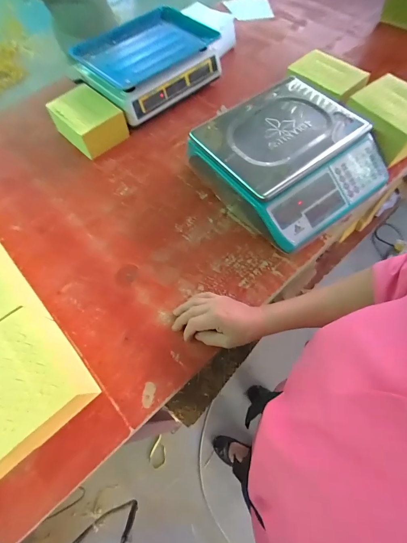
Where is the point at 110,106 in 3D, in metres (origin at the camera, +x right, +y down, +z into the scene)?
(-0.219, -0.390, 0.686)

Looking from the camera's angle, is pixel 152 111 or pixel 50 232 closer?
pixel 50 232

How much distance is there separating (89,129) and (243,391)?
46.09 inches

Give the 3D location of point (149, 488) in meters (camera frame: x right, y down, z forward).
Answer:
(-0.205, 0.816, 1.095)

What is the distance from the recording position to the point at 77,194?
0.661 meters

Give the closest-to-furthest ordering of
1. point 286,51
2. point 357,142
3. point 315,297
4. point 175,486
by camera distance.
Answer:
point 315,297 < point 357,142 < point 286,51 < point 175,486

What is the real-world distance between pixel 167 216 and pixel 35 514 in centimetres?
53.2

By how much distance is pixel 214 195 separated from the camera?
63.0 centimetres

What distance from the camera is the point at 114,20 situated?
1.941 metres

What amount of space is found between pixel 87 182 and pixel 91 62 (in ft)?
0.945

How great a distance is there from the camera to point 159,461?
1143mm

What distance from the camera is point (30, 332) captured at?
42.1 cm

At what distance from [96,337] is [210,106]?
64.7 cm

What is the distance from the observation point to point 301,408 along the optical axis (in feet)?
0.921

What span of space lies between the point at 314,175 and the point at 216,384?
0.719 meters

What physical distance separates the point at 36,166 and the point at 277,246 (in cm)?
59.3

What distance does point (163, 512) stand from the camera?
106.6 cm

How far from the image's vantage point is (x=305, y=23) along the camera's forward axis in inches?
41.07

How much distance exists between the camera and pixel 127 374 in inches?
19.12

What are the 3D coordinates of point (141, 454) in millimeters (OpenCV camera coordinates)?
(-244, 721, 1145)

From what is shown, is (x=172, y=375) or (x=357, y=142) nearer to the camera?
(x=172, y=375)

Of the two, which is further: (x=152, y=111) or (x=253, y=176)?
(x=152, y=111)

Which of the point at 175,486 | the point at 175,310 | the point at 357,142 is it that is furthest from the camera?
the point at 175,486
